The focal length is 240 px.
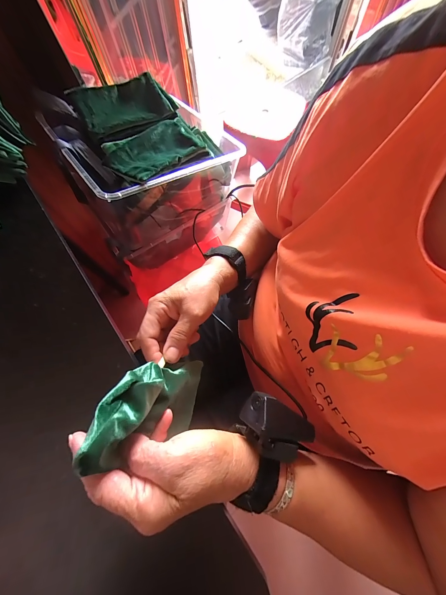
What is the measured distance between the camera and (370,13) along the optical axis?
116.5 cm

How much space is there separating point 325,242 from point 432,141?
0.09m

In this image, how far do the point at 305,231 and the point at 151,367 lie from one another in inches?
7.76

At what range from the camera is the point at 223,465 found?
0.607 feet

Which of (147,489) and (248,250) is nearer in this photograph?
(147,489)

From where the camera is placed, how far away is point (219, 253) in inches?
12.95

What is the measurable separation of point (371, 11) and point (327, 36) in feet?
1.31

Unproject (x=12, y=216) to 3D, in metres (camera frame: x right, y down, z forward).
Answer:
(-0.323, -0.124, 0.374)

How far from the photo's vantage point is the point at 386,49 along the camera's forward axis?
15.6cm

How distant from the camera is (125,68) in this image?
833mm

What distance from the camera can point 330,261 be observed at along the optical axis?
21.2 cm

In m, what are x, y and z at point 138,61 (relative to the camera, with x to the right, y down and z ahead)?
(-0.321, -0.900, 0.930)

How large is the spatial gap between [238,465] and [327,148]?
0.27 m

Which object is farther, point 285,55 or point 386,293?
point 285,55

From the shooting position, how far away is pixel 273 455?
19.7 cm

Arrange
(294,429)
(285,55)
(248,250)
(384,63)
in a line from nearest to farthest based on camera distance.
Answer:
(384,63), (294,429), (248,250), (285,55)

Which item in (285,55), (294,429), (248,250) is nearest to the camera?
(294,429)

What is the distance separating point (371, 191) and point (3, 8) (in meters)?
0.65

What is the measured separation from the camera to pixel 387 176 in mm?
168

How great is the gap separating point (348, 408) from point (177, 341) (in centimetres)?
17.4

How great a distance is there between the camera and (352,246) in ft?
0.65

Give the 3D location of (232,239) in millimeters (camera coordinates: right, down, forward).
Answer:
(14, -87, 366)

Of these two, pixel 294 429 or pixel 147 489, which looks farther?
pixel 294 429
